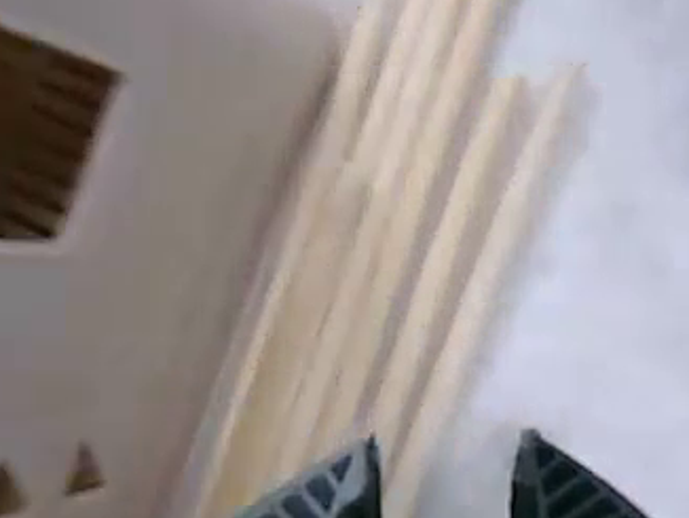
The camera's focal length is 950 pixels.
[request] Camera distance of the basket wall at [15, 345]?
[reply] 4.8 in
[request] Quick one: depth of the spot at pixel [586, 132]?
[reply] 6.2 in
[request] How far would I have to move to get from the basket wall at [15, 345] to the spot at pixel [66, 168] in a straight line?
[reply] 0.9 in
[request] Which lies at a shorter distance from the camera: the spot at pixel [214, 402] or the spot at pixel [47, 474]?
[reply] The spot at pixel [47, 474]
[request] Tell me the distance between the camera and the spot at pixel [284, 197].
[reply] 6.8 in
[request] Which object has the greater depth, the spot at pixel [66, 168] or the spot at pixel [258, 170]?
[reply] The spot at pixel [258, 170]
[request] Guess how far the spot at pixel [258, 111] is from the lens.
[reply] 6.0 in
